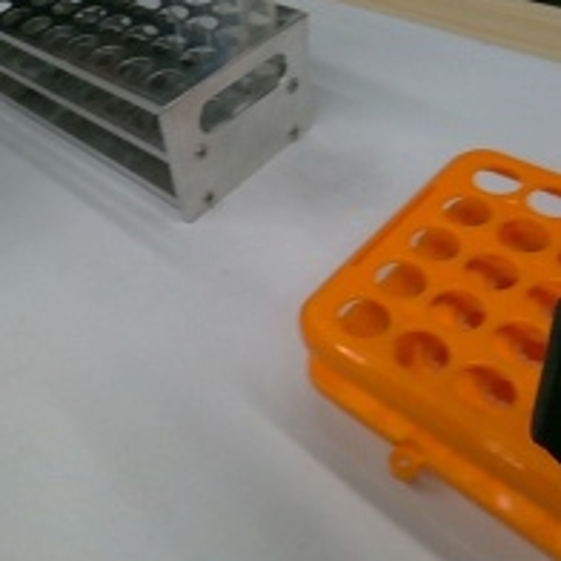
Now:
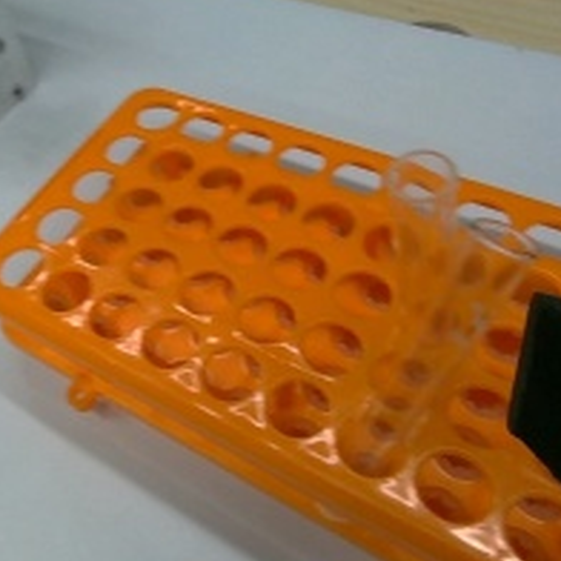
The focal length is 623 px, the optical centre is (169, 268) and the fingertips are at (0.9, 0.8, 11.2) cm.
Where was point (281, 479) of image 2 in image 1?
out of view
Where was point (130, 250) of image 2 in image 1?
[485, 315]
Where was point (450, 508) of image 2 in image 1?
out of view
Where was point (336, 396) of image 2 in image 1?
out of view
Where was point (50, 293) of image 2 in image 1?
[394, 348]
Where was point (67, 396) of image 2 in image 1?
[388, 462]
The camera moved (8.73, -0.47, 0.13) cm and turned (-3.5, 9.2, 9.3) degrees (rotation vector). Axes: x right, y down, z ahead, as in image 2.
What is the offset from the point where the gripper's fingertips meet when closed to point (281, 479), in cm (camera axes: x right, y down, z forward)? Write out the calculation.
Match in image 1: out of view, so can't triangulate
Depth ≈ 18.1 cm
Right of the camera = (x - centre x) × depth / focal length = (281 - 169) × 18.1 / 623 = 3.3 cm
Down from the camera = (y - centre y) × depth / focal length = (479 - 268) × 18.1 / 623 = 6.1 cm
From the fingertips = (right, down, depth) - fingertips = (3.3, 6.1, 18.1) - (0.9, 0.8, 11.2) = (2.4, 5.3, 6.9) cm
If I closed now, would that point be between the fingertips? no
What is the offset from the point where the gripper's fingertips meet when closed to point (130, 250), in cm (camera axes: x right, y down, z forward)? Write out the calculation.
Match in image 1: (485, 315)
Lens distortion: small
With the camera's turn undone = (485, 315) rotated by (3.5, -9.2, -9.3) degrees = (368, 235)
Disparity in x = 368 - 130 = 238 px
Pixels from centre = 368 - 169 = 199 px
Depth = (focal length × move right - pixels from centre × move ahead) / disparity = (623 × 8.73 - 199 × 0.13) / 238 = (5438.79 - 25.87) / 238 = 5412.92 / 238 = 22.7 cm
Right of the camera = (x - centre x) × depth / focal length = (130 - 169) × 22.7 / 623 = -1.4 cm
Down from the camera = (y - centre y) × depth / focal length = (250 - 268) × 22.7 / 623 = -0.7 cm
From the fingertips = (right, down, depth) - fingertips = (-1.4, -0.7, 22.7) - (0.9, 0.8, 11.2) = (-2.3, -1.5, 11.5) cm
If I closed now, would that point be between the fingertips? no
